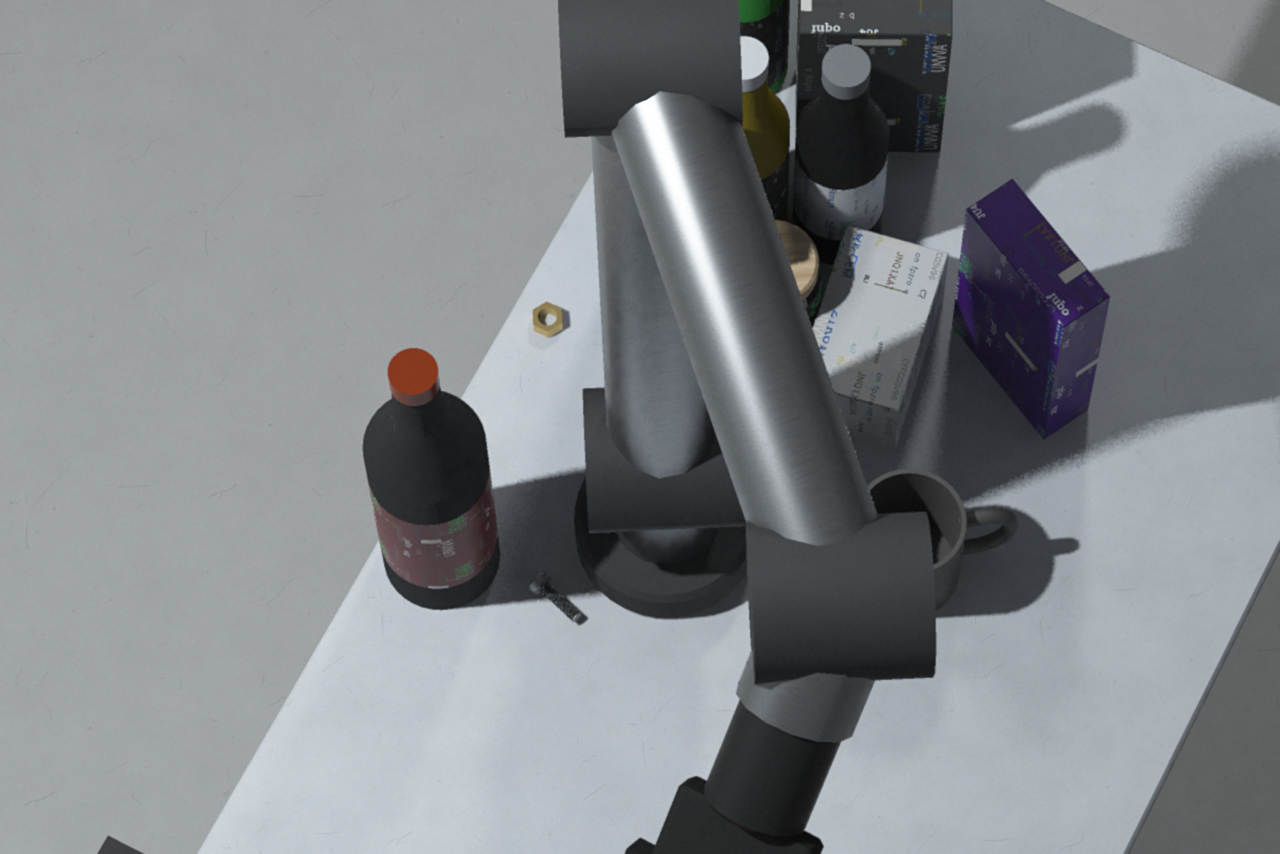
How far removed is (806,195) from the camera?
2904 millimetres

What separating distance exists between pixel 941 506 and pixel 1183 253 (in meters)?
0.265

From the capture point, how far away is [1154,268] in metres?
2.975

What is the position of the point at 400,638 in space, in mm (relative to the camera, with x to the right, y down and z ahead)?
(-154, 136, 2883)

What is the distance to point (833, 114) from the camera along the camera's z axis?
2.810m

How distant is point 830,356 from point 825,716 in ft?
1.667

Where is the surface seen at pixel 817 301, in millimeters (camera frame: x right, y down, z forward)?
(115, -81, 2894)

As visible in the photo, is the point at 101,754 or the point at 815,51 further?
the point at 101,754

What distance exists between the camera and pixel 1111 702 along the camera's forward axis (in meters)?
2.858

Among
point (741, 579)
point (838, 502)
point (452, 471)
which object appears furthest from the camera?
point (741, 579)

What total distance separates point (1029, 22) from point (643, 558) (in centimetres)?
48.3

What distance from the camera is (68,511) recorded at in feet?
12.518

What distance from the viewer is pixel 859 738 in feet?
9.356

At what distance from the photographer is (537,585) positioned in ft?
9.450

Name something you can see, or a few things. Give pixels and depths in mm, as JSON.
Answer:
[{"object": "box", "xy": [1029, 308], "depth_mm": 2797}]

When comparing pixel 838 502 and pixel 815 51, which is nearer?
pixel 838 502

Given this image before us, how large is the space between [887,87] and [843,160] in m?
0.101

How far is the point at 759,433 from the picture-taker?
2403mm
